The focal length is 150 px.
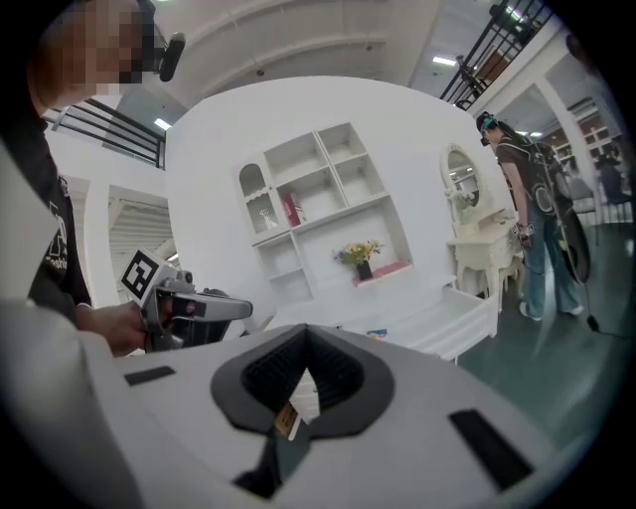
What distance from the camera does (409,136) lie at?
104.5cm

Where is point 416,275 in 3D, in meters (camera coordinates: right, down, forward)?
(0.591, 0.119, 0.749)

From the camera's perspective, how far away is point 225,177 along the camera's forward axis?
4.140ft

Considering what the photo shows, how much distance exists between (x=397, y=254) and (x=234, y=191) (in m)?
1.540

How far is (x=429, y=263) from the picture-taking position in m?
1.098

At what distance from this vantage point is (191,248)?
1.362 meters

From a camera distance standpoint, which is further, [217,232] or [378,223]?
[217,232]

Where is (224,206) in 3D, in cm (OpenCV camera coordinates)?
(-83.7, -46.1, 127.4)

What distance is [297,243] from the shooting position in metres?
1.025

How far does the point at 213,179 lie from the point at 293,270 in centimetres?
127.9

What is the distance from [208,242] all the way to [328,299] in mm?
1266

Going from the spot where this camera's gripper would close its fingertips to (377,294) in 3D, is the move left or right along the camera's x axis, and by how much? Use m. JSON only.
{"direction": "right", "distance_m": 0.351}

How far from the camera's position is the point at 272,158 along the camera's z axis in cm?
106.3

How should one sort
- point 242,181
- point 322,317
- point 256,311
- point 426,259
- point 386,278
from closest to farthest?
point 322,317 → point 386,278 → point 242,181 → point 426,259 → point 256,311

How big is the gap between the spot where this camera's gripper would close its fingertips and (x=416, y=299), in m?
0.711

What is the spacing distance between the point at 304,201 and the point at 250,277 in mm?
805

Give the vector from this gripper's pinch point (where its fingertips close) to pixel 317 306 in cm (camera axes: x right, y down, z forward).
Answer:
(3.8, 26.7, 79.4)

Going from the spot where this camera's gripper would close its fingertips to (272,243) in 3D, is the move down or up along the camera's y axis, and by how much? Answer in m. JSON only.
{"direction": "up", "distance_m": 0.140}

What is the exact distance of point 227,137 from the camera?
4.077 ft

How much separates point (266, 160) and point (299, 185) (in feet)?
0.997

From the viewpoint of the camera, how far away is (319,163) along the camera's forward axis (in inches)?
45.30

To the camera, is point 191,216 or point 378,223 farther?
point 191,216

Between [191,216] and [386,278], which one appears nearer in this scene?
[386,278]

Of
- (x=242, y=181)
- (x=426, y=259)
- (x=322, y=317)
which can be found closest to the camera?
(x=322, y=317)

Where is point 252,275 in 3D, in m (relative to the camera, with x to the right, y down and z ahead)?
(-0.523, 0.185, 1.267)

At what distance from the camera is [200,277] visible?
4.471ft

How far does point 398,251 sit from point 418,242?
238mm
